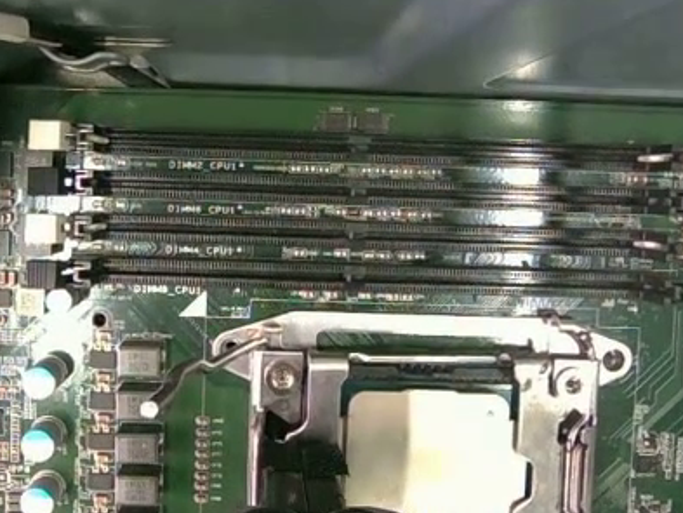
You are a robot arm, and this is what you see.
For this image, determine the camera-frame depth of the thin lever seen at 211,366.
6.7 in
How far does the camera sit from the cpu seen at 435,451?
6.7 in
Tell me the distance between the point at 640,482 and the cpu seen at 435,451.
2.2 in
